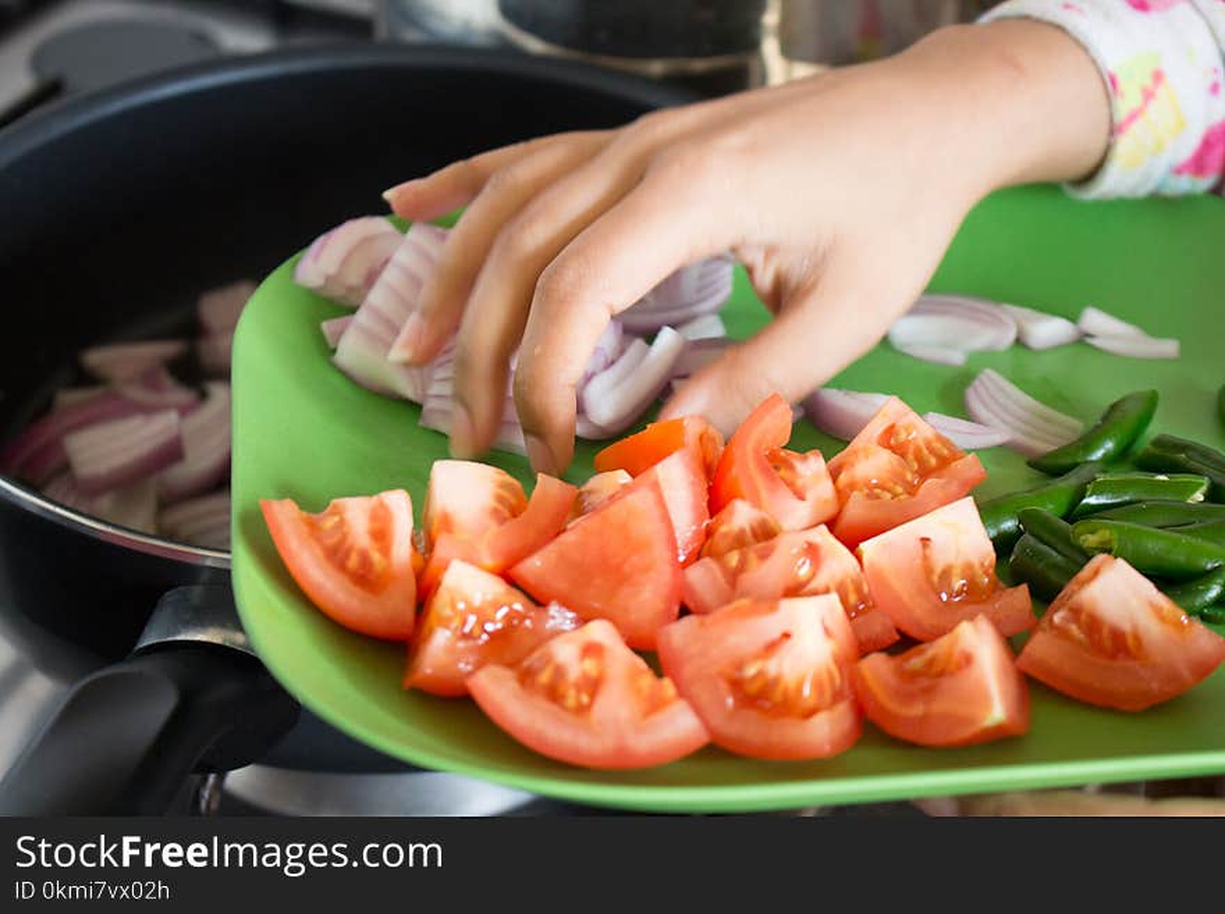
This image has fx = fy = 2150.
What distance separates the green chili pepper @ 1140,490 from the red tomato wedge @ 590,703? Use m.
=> 0.161 meters
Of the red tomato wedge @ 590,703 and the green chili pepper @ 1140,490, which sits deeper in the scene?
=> The green chili pepper
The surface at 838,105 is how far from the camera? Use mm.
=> 561 millimeters
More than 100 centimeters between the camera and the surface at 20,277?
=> Nope
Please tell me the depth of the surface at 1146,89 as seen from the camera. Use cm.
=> 60.9 centimeters
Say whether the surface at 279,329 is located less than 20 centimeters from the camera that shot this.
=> Nope
